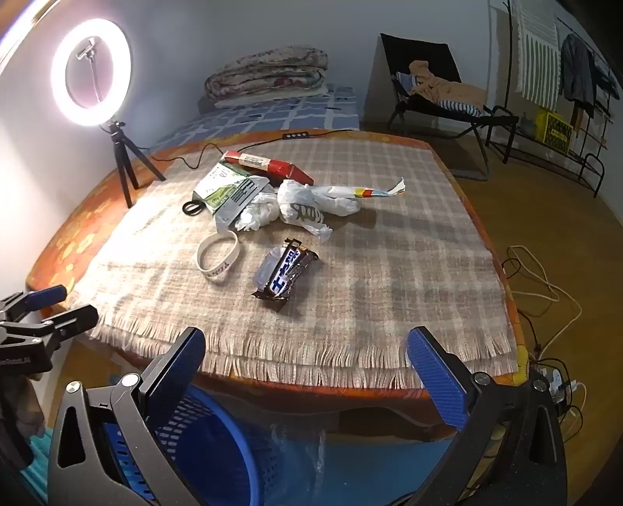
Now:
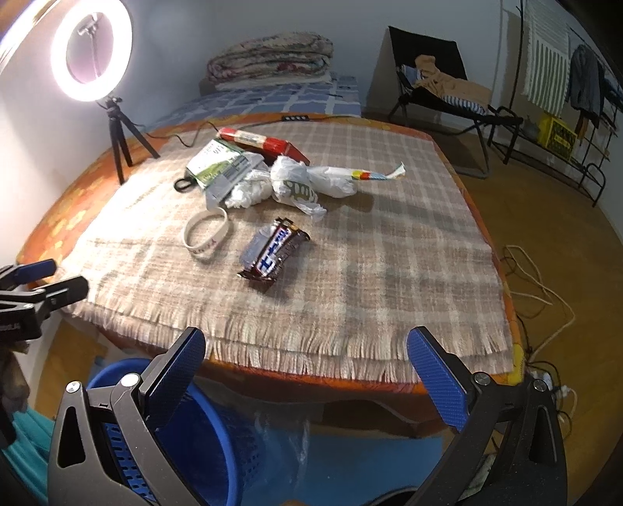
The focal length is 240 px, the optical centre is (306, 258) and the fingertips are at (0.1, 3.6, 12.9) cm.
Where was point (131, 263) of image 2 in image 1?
[146, 286]
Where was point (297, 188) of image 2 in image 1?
[303, 210]
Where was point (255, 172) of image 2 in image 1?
[262, 195]
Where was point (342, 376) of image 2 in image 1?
[355, 385]
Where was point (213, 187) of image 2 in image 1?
[223, 211]
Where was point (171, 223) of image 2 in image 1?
[183, 247]
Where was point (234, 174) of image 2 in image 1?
[242, 197]
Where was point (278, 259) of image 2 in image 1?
[289, 279]
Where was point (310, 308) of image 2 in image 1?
[322, 324]
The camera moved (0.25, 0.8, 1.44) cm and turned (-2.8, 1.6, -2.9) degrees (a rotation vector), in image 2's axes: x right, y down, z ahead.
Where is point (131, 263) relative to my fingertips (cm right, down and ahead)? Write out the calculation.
Match in image 1: (146, 286)
Lens distortion: too large to triangulate
Depth by eye ~ 25.3 cm
Right of the camera ~ -22.9 cm
Down from the camera ~ 0.6 cm
From the fingertips = (right, down, depth) - fingertips = (-22.9, 0.6, 25.3) - (0.1, 3.6, 12.9) = (-23.0, -3.0, 12.4) cm
Between the fingers? no
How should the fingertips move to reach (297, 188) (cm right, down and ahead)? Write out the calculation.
Match in image 1: (303, 210)
Lens distortion: small
With the camera's turn undone = (303, 210) rotated by (2.8, -1.6, 2.9) degrees = (299, 197)
Disparity in y = 197 - 188 = 9 px, too small to triangulate
Depth by eye ~ 24.8 cm
Right of the camera ~ -1.0 cm
Down from the camera ~ -7.5 cm
From the fingertips = (right, down, depth) - fingertips = (-1.0, -7.5, 24.8) - (0.1, 3.6, 12.9) = (-1.1, -11.1, 11.9) cm
Between the fingers? no
